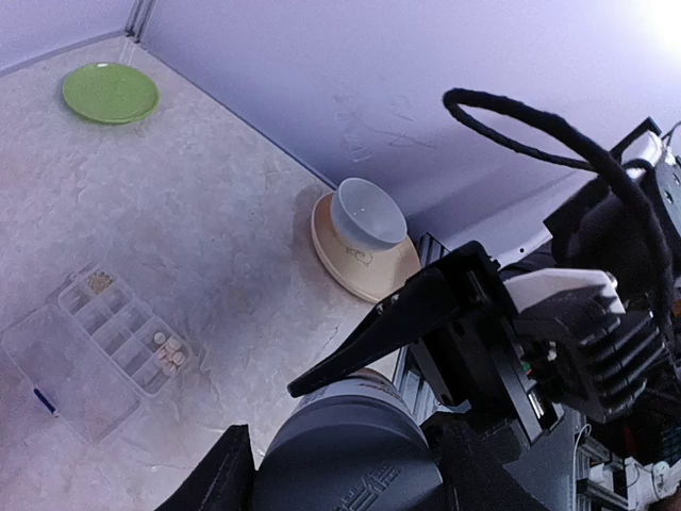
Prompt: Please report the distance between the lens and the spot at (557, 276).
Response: roughly 12.0 cm

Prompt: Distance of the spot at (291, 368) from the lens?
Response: roughly 39.1 cm

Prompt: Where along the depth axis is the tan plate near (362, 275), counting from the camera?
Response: roughly 53.5 cm

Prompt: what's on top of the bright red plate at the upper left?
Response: that plate is green, and it's empty

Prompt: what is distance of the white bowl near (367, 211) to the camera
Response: roughly 54.4 cm

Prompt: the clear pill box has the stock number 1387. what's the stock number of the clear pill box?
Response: the pill box's stock number is 1387.

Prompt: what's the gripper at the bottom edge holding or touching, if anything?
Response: it looks like it has a dark, rounded, bottle-like thing with a pale band between its fingers.

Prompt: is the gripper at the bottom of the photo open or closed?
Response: it's partly open, with its fingers spread apart.

